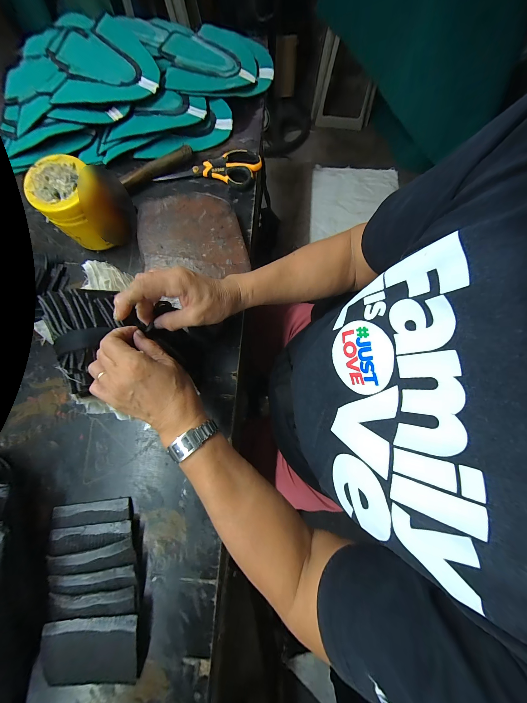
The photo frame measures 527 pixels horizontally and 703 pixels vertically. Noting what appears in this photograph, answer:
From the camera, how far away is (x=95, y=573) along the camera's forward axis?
0.918 feet

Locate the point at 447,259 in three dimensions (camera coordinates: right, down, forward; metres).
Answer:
(0.127, -0.064, 0.156)

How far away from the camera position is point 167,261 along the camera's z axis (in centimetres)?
37.6

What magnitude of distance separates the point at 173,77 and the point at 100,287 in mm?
458

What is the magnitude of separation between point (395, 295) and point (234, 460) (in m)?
0.232

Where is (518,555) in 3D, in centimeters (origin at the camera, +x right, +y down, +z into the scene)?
(12.3, 9.8, 10.9)

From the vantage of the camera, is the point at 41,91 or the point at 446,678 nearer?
the point at 446,678

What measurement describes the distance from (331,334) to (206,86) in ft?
1.870

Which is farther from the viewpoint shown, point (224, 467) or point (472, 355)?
point (224, 467)

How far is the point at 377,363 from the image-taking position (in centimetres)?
20.4

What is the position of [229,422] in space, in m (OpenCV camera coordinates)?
(-0.051, 0.105, 0.335)

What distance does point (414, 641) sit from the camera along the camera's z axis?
0.465ft

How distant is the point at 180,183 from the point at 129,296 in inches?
13.23

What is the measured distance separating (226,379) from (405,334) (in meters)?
0.248

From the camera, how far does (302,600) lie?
0.198 metres

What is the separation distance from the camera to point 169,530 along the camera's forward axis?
31.0 cm

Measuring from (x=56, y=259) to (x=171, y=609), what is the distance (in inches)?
21.84

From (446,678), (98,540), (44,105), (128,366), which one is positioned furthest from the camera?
(44,105)

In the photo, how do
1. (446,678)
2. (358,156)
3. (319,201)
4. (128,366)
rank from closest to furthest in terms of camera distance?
(446,678) → (128,366) → (319,201) → (358,156)

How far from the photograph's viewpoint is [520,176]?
0.426ft

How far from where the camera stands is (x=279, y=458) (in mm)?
428

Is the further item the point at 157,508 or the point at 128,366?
the point at 157,508

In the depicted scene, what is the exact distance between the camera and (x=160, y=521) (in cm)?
31.2
